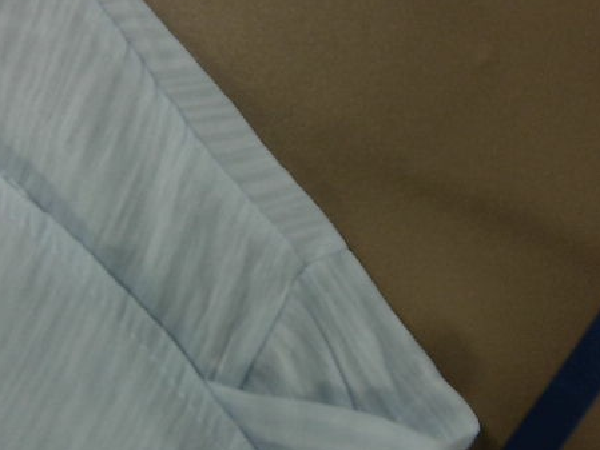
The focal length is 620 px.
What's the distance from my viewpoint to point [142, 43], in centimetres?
15.7cm
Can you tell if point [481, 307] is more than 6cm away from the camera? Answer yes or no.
yes
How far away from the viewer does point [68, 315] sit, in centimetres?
15.7cm
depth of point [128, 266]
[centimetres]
15.6cm
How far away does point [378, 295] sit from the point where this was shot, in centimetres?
14.9cm
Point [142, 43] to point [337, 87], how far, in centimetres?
5.2cm
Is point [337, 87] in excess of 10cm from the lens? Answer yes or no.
yes
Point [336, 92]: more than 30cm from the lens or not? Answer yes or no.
no
